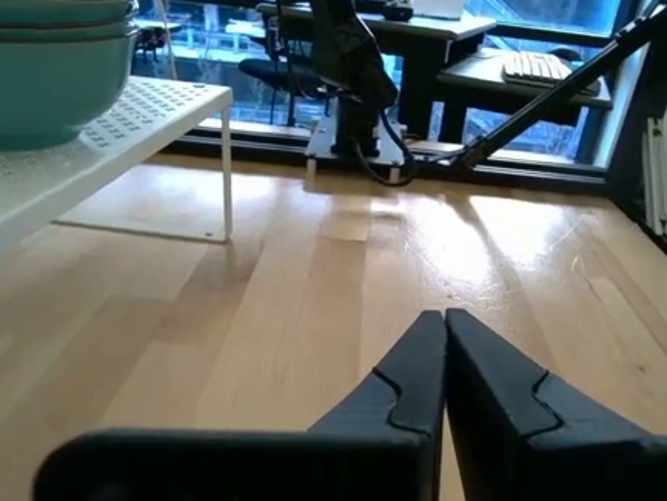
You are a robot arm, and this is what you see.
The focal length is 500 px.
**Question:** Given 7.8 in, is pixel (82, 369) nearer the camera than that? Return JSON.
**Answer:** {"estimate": false}

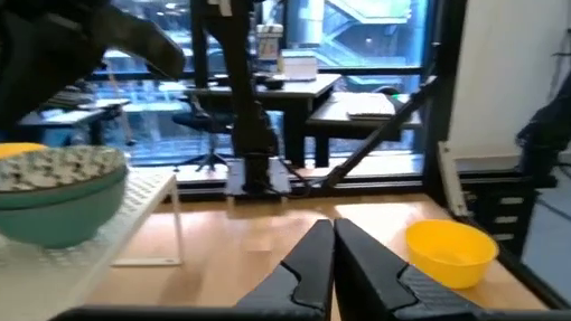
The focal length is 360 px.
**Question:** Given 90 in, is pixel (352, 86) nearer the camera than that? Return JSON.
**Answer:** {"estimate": false}

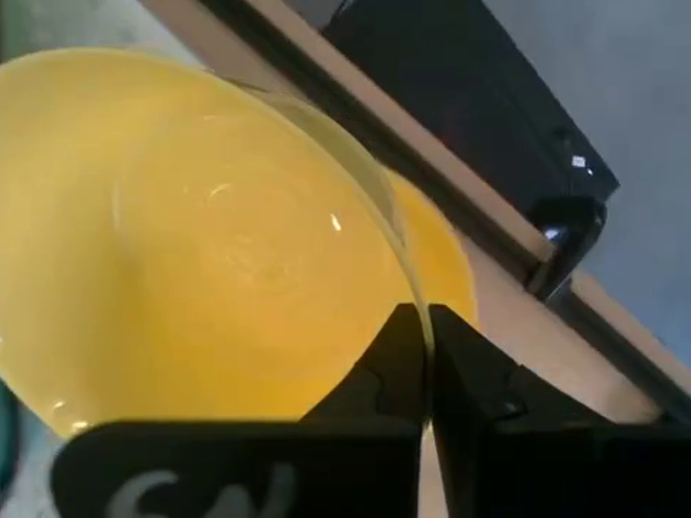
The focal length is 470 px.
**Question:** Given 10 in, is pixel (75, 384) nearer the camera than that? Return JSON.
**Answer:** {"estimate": true}

